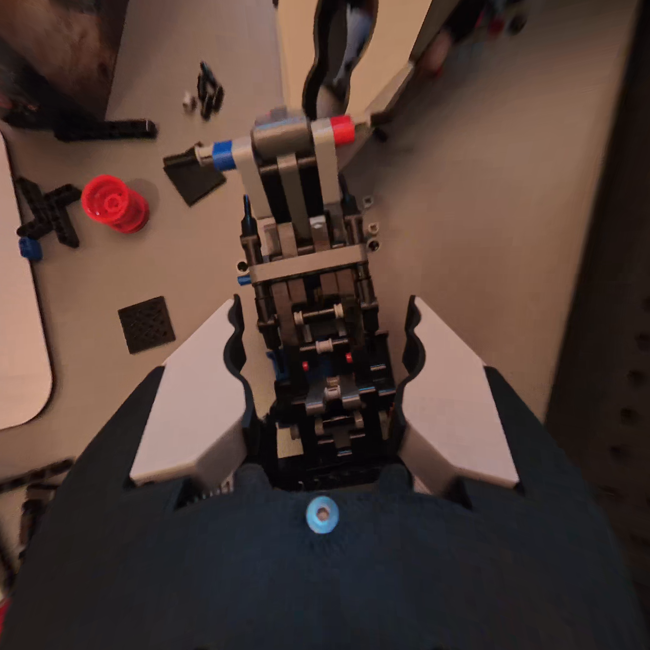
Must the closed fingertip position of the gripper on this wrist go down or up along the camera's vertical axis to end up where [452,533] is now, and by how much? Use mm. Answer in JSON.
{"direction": "down", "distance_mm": 51}

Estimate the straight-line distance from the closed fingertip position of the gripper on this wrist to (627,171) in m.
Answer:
0.197

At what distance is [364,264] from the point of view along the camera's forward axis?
0.126 metres

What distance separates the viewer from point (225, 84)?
194 mm

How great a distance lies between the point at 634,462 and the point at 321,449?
173 millimetres

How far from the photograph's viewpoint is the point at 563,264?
17.6 centimetres

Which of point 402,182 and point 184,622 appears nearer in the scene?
point 184,622

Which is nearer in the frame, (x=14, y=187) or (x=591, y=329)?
(x=591, y=329)

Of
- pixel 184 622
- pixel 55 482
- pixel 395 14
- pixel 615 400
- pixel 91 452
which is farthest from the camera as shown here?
pixel 55 482

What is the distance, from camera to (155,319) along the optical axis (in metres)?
0.189

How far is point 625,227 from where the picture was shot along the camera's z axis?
0.160m

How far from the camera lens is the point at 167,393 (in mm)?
78

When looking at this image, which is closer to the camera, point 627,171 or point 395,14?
point 395,14

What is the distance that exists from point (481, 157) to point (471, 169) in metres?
0.010

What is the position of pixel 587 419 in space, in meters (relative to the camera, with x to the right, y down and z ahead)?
(0.149, 0.054, 0.155)

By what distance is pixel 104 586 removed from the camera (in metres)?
0.041

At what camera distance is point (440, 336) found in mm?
101

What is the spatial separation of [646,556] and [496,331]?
0.138 m

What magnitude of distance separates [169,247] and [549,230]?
10.06 inches

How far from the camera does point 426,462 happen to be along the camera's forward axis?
2.56 inches

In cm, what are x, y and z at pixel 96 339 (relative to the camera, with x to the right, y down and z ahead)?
(-16.0, 1.0, 19.1)

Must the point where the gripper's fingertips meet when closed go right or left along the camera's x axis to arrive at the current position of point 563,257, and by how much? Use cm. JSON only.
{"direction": "right", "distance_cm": 15.3}

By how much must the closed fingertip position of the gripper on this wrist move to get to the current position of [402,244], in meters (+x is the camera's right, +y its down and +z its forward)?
(0.052, -0.039, 0.031)

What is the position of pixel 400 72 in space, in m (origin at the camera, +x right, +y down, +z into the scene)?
(0.033, -0.109, 0.118)

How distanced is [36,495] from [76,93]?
26.4 cm

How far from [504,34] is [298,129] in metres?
0.195

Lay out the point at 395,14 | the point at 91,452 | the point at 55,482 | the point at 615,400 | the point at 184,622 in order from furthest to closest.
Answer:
the point at 55,482 > the point at 615,400 > the point at 395,14 > the point at 91,452 > the point at 184,622
